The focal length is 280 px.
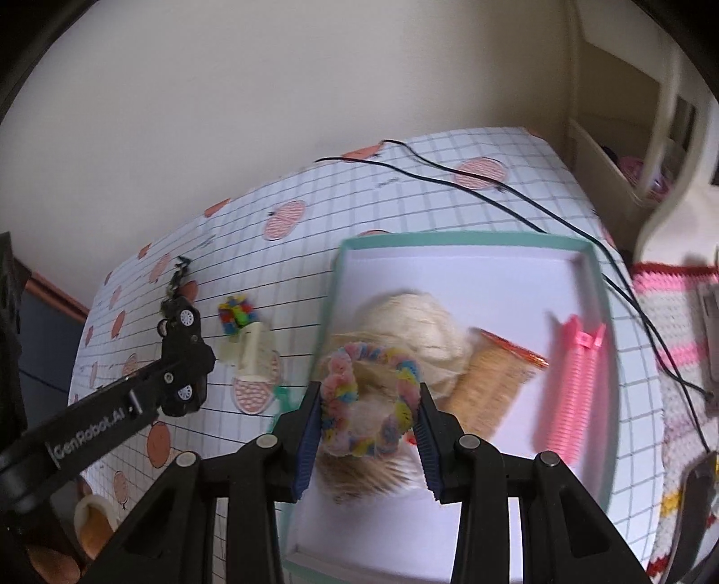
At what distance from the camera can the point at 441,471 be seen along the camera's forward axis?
0.070m

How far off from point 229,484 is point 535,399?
198mm

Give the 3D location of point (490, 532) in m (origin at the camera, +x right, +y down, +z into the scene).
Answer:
(0.028, 0.048, 0.043)

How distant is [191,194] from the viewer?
463 mm

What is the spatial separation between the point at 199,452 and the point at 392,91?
1.769ft

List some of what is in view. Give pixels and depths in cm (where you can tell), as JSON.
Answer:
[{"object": "tan comb", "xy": [495, 381], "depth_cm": 16.2}, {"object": "shallow box", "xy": [599, 287], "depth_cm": 16.2}, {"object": "pink comb", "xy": [569, 385], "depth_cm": 14.7}, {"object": "pastel rainbow scrunchie", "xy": [370, 400]}]

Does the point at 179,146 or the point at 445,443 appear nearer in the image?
the point at 445,443

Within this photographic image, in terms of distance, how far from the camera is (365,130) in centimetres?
37.1

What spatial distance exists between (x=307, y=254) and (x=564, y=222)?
285mm

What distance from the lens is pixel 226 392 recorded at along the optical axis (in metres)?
0.262

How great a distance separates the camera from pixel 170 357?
0.407ft

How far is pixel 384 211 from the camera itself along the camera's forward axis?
11.64 inches

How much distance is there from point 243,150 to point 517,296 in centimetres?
47.8

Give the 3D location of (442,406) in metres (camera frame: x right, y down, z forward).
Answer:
(0.052, 0.059, 0.171)

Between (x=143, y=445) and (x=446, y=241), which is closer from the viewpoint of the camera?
(x=446, y=241)

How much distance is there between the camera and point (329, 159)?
1.254ft

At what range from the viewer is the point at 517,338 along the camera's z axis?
0.632 feet

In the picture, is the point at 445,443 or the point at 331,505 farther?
the point at 331,505
